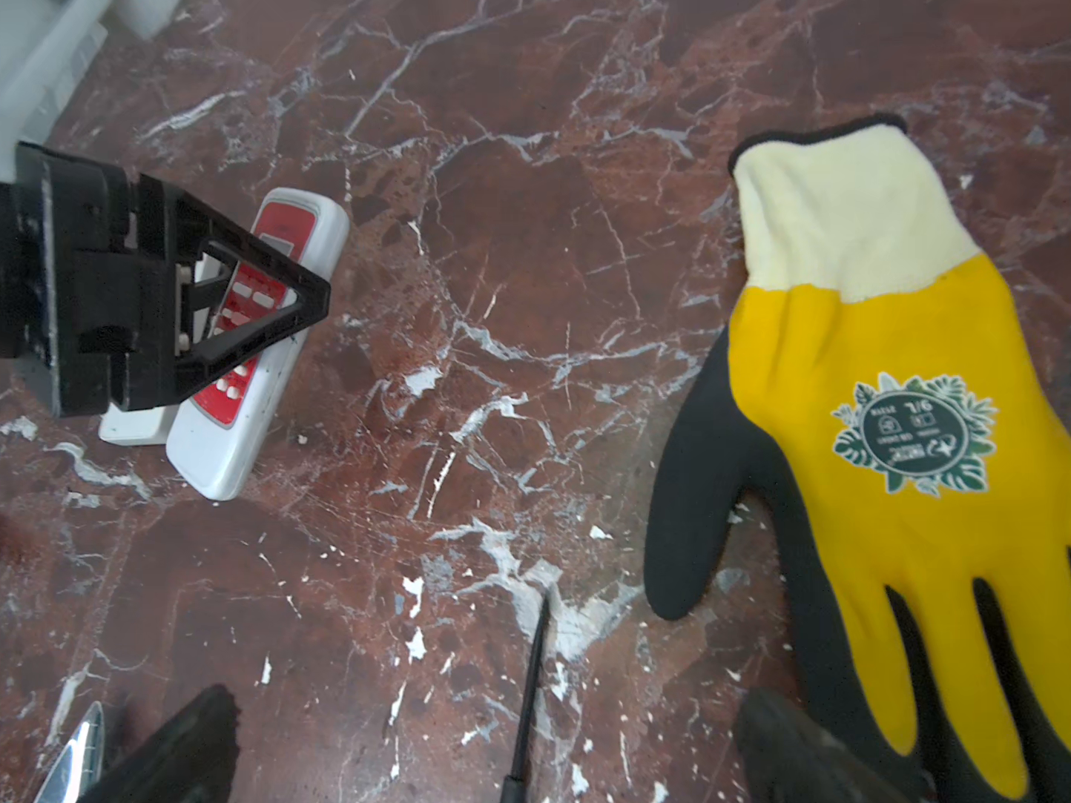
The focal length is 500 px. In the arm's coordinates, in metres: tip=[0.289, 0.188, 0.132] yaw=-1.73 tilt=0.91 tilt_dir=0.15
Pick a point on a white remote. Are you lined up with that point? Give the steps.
White remote: at (225, 417)
Spot straight below the gripper: (588, 673)
Offset right in the image ≈ -0.133 m
Offset up in the image ≈ 0.095 m
Image right, in the arm's axes = (cos(yaw), sin(yaw)) = (cos(-1.73), sin(-1.73)) = (-0.159, -0.987)
Image up, in the arm's axes = (-sin(yaw), cos(yaw)) = (0.987, -0.159)
Move = offset right × image right + offset up × image up = -0.133 × (-0.159, -0.987) + 0.095 × (0.987, -0.159) = (0.115, 0.116) m
Target = tip + move = (0.289, 0.188) + (0.115, 0.116) = (0.404, 0.304) m
Length of the move = √(0.115² + 0.116²) = 0.163 m
Lined up (within 0.02 m)? 0.163 ≥ 0.02, so no
